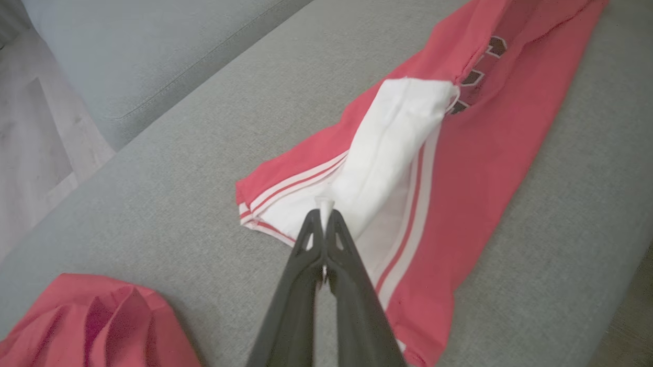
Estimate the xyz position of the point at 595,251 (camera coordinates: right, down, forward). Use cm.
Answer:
(20.1, 5.0, 18.1)

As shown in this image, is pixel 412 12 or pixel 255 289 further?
pixel 412 12

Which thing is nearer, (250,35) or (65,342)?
(65,342)

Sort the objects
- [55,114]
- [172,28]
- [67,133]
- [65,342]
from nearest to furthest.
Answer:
[65,342] → [172,28] → [67,133] → [55,114]

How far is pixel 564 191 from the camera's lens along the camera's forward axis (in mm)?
196

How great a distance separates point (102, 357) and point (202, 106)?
0.280 meters

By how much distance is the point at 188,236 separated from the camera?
0.225 metres

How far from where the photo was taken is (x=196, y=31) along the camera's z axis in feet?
1.619

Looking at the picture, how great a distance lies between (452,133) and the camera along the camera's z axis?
0.217 m

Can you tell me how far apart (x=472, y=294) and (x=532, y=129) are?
0.471 feet

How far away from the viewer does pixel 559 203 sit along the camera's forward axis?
0.192m

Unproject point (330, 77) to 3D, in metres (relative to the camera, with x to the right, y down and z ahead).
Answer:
(0.004, -0.119, 0.291)

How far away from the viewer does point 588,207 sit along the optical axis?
191mm

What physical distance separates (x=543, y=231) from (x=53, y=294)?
0.390 m

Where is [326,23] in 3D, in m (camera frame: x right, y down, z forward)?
(0.000, -0.218, 0.355)

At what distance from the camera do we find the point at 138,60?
0.477 m

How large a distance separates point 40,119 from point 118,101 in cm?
130.8

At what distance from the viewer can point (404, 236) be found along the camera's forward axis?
0.595ft

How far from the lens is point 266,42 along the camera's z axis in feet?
1.233

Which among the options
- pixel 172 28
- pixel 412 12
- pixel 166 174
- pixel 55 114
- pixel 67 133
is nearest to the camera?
pixel 166 174

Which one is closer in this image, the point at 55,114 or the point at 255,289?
the point at 255,289

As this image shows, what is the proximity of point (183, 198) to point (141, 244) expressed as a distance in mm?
56

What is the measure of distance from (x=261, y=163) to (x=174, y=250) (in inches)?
4.33
